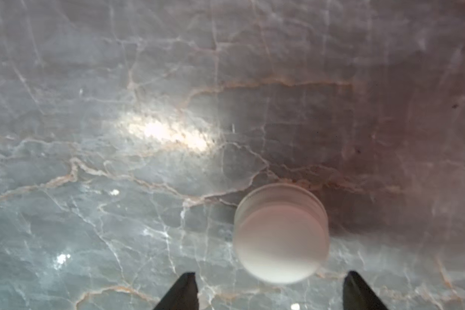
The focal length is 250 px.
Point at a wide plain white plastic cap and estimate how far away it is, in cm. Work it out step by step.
Pixel: (280, 218)
Edges: (280, 184), (280, 283)
Size in the image = 283 - 184 = 99 px
Actual size: about 4.0 cm
Depth = focal length * actual size / size in the image = 250 * 4.0 / 99 = 10.1 cm
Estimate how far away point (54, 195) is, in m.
0.11
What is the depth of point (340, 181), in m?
0.10
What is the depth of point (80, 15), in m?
0.08
